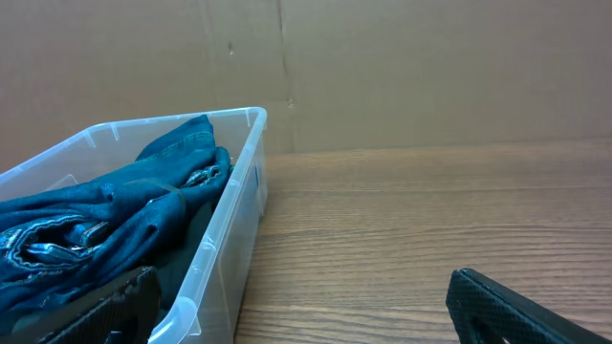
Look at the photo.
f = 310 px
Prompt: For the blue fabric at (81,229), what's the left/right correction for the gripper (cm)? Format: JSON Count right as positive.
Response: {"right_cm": -16.1}

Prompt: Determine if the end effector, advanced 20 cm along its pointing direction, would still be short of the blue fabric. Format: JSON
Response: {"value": false}

